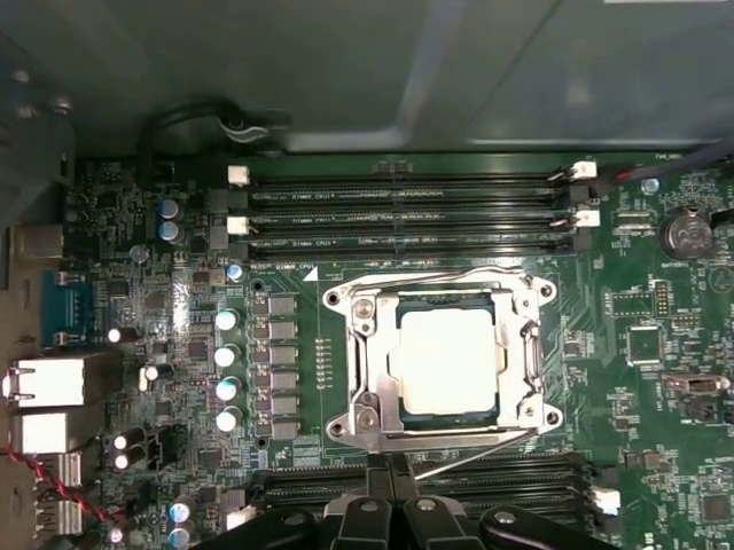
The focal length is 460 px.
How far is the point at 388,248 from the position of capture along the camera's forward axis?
7.68 inches

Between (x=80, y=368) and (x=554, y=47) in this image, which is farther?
(x=80, y=368)

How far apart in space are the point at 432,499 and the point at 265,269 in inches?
4.54

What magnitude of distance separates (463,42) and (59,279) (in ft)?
0.576

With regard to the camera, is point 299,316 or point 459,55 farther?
point 299,316

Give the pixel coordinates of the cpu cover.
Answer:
(526,354)

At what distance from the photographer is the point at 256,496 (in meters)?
0.178

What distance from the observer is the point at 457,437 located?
0.192 m

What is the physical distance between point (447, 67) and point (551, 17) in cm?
3.2

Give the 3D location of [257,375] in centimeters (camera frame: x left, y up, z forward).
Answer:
(4.6, -4.0, 19.0)

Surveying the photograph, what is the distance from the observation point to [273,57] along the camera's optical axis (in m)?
0.129

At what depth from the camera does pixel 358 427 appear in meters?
0.188

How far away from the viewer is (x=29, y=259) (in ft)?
0.541

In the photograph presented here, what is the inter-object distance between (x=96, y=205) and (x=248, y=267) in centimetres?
6.9

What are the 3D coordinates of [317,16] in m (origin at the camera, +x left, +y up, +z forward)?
(0.013, 0.066, 0.111)

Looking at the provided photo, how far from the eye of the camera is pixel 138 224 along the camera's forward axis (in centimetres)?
19.1

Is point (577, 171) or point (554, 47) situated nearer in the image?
point (554, 47)

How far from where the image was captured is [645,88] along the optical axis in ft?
0.488

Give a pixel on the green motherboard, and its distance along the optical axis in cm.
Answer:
(115,228), 19.1 cm
